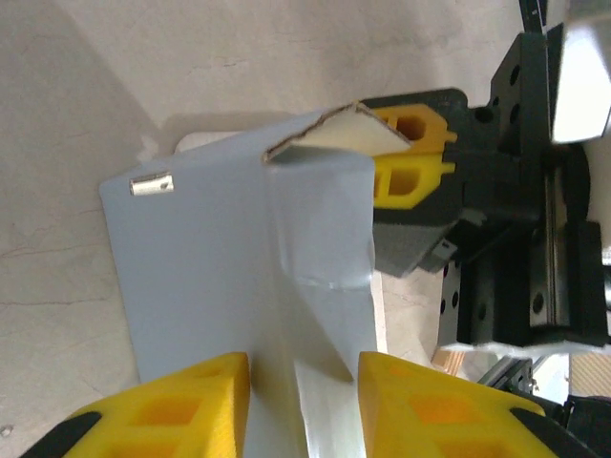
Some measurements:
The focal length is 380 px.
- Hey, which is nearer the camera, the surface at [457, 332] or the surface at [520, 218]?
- The surface at [520, 218]
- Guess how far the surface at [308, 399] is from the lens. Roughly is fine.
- Approximately 88mm
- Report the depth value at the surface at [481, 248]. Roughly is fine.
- Approximately 128mm
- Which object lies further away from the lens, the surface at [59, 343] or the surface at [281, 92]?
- The surface at [281, 92]
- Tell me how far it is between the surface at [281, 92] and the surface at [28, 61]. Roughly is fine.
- Approximately 132mm
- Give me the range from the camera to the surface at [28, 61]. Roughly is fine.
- Approximately 154mm
